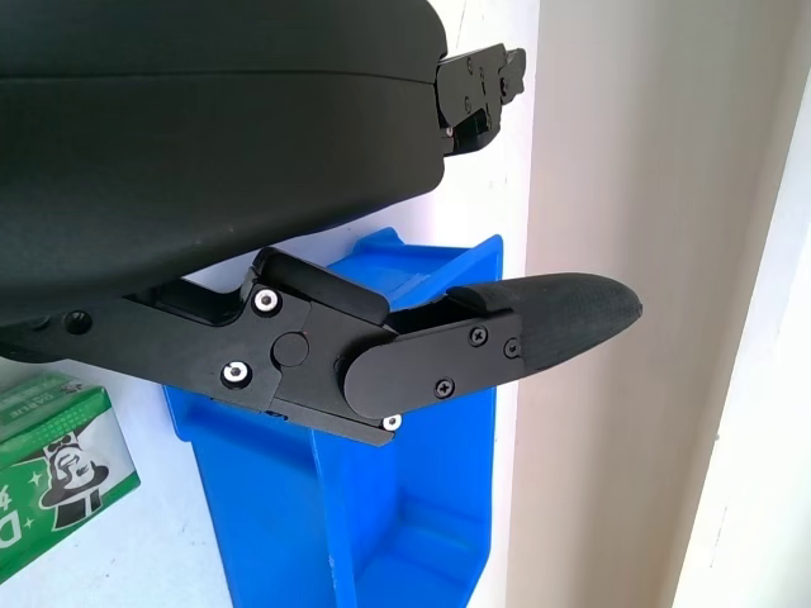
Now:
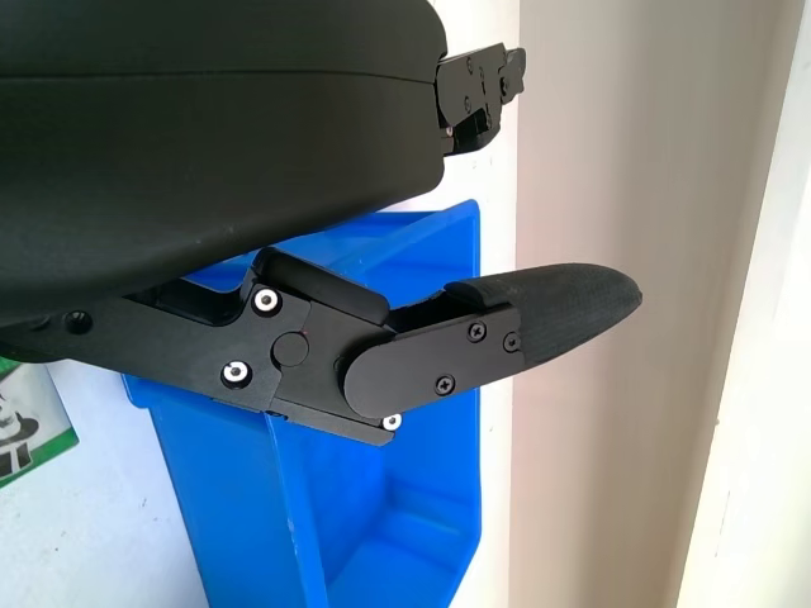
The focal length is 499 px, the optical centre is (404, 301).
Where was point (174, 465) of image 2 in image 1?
[212, 492]
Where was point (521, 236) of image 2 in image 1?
[529, 251]
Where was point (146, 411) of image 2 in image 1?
[189, 444]
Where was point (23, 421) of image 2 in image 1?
[96, 468]
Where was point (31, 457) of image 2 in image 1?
[101, 501]
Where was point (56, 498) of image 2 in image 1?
[108, 528]
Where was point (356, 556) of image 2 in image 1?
[371, 569]
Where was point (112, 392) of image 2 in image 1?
[160, 426]
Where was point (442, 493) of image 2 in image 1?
[455, 509]
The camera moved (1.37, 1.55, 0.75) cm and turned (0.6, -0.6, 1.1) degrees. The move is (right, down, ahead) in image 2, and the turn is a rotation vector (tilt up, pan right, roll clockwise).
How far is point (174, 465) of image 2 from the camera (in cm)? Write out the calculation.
Same point in image 1: (212, 492)
Lens distortion: small
With the camera's turn undone = (212, 492) rotated by (-0.6, 0.6, -1.1) degrees = (221, 501)
Shift in x = 221 - 174 = 47 px
Pixels from centre = 221 - 404 = -183 px
Depth = (focal length · move right - pixels from centre · move ahead) / shift = (499 · 1.37 - (-183) · 0.75) / 47 = (683.63 - (-137.25)) / 47 = 820.88 / 47 = 17.5 cm
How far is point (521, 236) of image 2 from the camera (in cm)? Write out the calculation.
Same point in image 1: (529, 251)
Lens distortion: small
With the camera's turn undone = (529, 251) rotated by (-0.6, 0.6, -1.1) degrees = (534, 254)
Shift in y = 254 - 236 = 18 px
Pixels from centre = 254 - 301 = -47 px
Depth = (focal length · move down - pixels from centre · move ahead) / shift = (499 · 1.55 - (-47) · 0.75) / 18 = (773.45 - (-35.25)) / 18 = 808.7 / 18 = 44.9 cm
